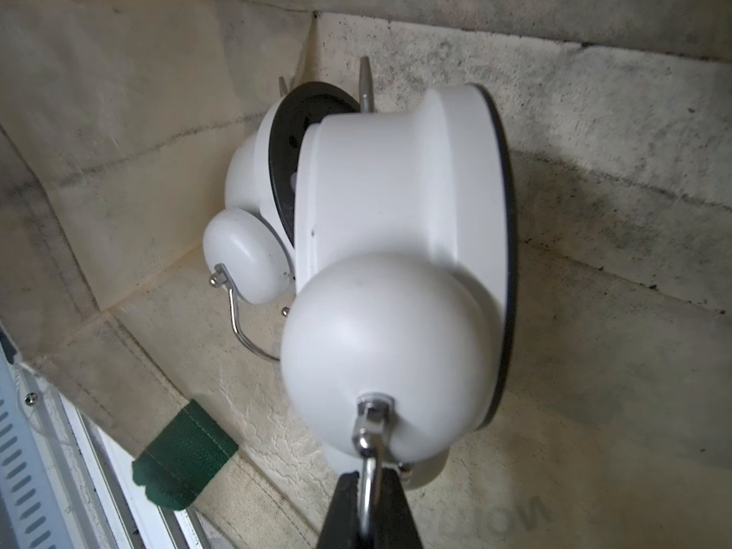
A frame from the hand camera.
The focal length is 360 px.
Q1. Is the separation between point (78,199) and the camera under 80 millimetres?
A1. No.

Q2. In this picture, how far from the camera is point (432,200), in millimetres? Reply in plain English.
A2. The camera is separated from point (432,200) by 96 millimetres.

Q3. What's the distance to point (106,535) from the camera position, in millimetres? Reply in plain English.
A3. Point (106,535) sits 279 millimetres from the camera.

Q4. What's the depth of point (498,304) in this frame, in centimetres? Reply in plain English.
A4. The range from the camera to point (498,304) is 9.5 centimetres.

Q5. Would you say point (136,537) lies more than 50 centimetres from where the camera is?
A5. No.

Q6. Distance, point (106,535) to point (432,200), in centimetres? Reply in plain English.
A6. Point (106,535) and point (432,200) are 35.2 centimetres apart.

